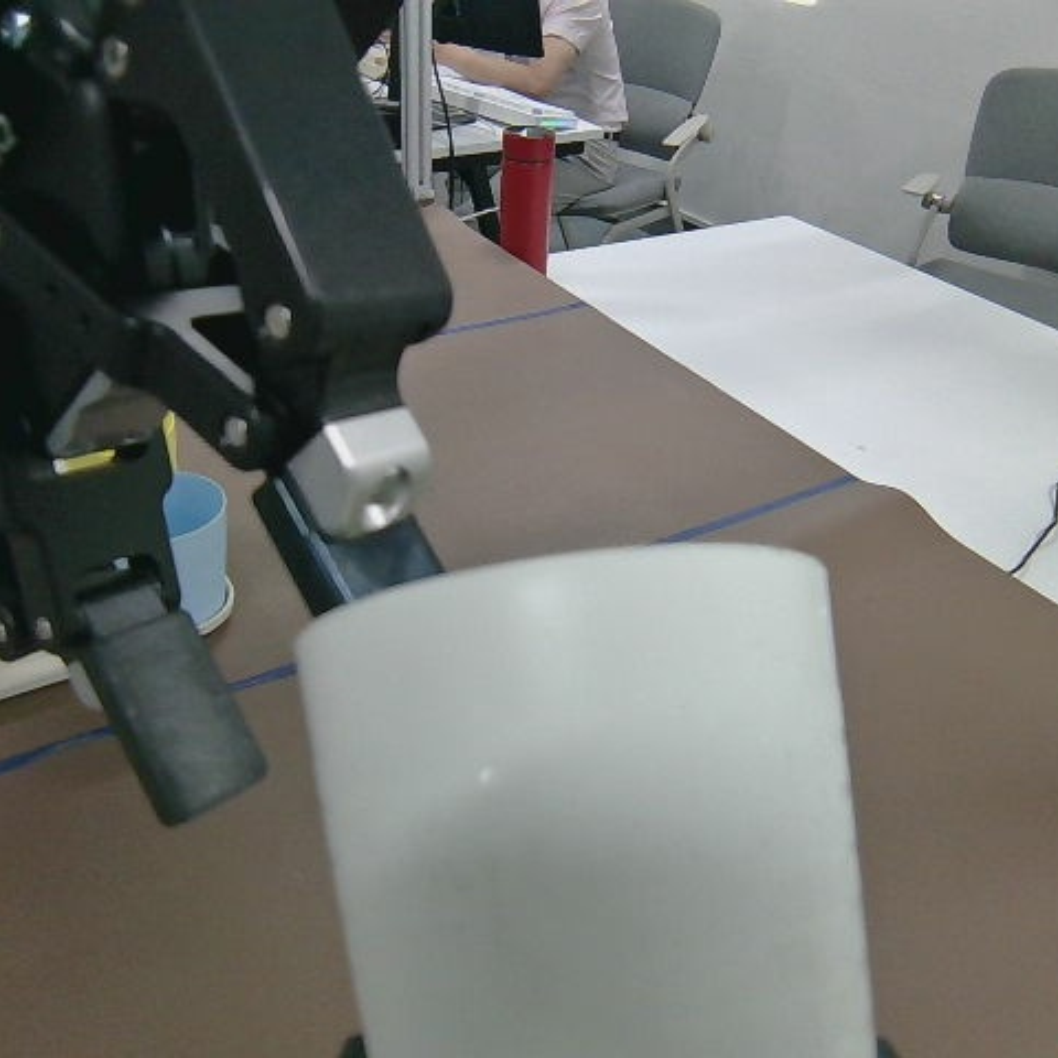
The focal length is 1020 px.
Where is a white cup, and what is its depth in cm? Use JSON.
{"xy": [583, 772], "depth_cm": 11.3}
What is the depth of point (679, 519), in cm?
77.9
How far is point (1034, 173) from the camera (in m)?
2.403
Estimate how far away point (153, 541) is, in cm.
22.9
